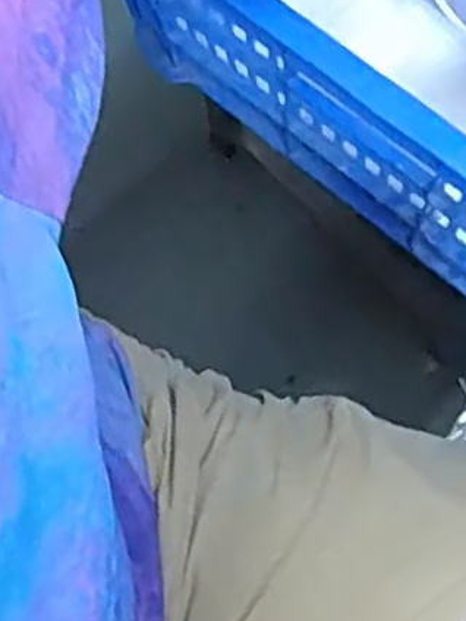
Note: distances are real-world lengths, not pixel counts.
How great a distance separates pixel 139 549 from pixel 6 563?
0.214 metres

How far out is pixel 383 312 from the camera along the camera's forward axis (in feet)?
3.692

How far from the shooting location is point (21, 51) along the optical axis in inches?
9.24

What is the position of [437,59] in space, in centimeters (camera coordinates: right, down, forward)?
(13.1, -16.1, 56.1)

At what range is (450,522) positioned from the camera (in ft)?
1.528

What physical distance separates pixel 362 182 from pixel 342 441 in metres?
0.149

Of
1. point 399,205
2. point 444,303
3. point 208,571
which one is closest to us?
point 208,571

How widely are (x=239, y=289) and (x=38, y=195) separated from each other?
37.00 inches

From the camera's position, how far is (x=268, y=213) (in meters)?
1.161

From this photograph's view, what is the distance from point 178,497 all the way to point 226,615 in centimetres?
6.0

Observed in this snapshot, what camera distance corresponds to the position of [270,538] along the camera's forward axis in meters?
0.470

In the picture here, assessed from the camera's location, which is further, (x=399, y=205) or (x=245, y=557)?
(x=399, y=205)

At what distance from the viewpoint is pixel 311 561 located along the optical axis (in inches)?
18.87

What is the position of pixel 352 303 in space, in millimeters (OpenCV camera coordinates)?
(149, -9, 1140)

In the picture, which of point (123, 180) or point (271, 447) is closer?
point (271, 447)

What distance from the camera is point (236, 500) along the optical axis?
480 millimetres

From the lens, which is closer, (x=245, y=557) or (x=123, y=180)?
(x=245, y=557)

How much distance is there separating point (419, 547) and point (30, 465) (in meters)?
0.275

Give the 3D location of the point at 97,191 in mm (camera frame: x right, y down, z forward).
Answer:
(-172, -154, 1172)

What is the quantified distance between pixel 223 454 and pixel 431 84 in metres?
0.255

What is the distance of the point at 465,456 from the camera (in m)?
0.514

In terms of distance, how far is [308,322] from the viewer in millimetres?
1161

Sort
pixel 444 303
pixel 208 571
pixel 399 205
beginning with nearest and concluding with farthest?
pixel 208 571 < pixel 399 205 < pixel 444 303
